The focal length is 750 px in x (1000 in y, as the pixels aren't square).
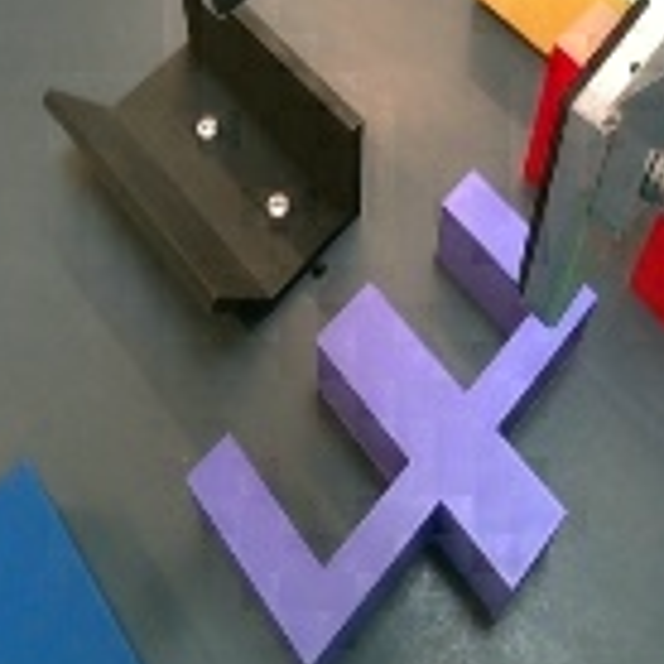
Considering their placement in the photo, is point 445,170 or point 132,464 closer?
point 132,464

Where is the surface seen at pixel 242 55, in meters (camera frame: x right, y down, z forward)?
(-0.042, -0.098, 0.348)

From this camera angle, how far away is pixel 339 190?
0.34 meters

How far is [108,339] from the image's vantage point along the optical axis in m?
0.33

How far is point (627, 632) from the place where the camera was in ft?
0.92

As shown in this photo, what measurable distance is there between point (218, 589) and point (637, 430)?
17.5 centimetres

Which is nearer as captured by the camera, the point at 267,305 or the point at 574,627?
the point at 574,627

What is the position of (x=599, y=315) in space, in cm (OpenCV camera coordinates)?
(11.8, -0.6, 33.0)

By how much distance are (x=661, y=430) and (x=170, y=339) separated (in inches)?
8.24

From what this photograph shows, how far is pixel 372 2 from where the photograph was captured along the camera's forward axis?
1.337ft

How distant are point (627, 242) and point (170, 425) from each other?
215mm

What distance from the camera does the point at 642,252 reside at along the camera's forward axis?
319 mm

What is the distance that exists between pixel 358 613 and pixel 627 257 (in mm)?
178

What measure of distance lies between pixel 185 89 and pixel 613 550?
256 millimetres

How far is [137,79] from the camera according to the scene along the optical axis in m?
0.39

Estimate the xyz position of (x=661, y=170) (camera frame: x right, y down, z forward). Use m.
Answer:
(0.051, -0.019, 0.114)

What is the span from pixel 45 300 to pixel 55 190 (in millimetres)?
48

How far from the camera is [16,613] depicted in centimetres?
25.1

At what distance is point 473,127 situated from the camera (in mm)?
373

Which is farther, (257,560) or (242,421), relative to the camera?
(242,421)

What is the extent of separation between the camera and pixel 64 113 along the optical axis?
1.100ft

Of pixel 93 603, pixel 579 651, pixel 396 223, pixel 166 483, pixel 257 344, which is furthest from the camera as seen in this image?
pixel 396 223

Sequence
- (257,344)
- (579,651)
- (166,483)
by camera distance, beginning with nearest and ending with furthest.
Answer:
1. (579,651)
2. (166,483)
3. (257,344)
